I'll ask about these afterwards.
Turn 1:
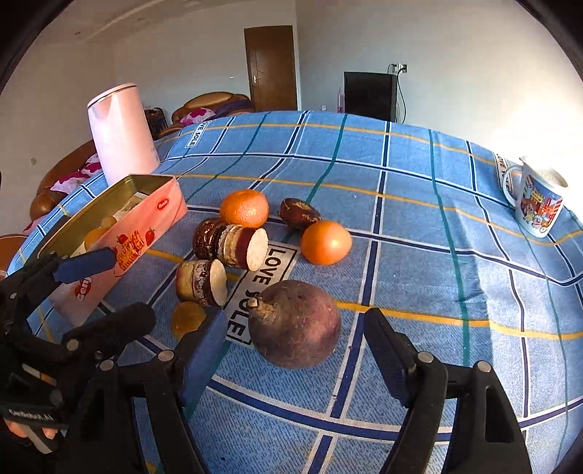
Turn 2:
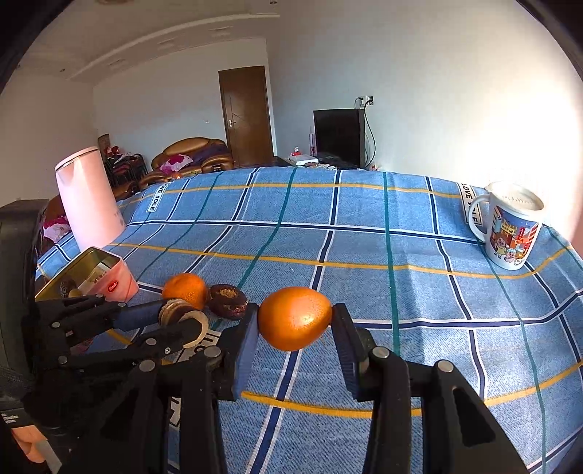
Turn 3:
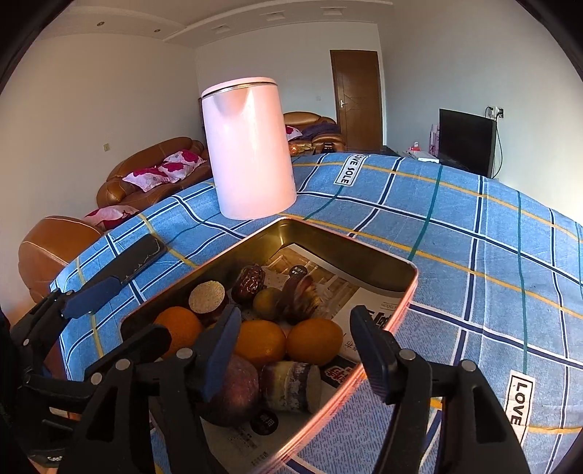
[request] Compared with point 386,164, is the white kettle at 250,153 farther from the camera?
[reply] No
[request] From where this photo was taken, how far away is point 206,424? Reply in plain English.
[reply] The camera sees point 206,424 at a depth of 11.0 cm.
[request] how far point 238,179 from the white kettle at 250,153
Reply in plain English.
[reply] The direct distance between point 238,179 and the white kettle at 250,153 works out to 4.3 cm.
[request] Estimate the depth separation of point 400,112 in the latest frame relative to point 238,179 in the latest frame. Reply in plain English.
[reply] The front-to-back separation from point 238,179 in the latest frame back to point 400,112 in the latest frame is 235.6 cm.
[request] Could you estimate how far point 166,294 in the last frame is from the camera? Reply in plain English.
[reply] The photo places point 166,294 in the last frame at a depth of 16.0 cm.
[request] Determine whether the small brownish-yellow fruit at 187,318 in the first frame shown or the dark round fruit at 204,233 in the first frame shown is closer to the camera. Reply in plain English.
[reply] Weighing the small brownish-yellow fruit at 187,318 in the first frame shown against the dark round fruit at 204,233 in the first frame shown for camera distance, the nearer is the small brownish-yellow fruit.
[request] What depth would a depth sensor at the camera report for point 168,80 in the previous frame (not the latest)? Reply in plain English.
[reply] As far as I can tell, point 168,80 in the previous frame (not the latest) is 263.9 cm from the camera.
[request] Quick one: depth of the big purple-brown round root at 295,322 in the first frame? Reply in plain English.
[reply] The big purple-brown round root at 295,322 in the first frame appears at a camera distance of 9.5 cm.
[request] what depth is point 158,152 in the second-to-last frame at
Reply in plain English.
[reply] The z-distance from the camera to point 158,152 in the second-to-last frame is 328.1 cm.
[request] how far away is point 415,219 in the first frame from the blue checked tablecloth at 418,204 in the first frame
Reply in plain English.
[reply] The distance from the blue checked tablecloth at 418,204 in the first frame to point 415,219 in the first frame is 3.5 cm.
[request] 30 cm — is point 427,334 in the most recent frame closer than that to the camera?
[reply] Yes
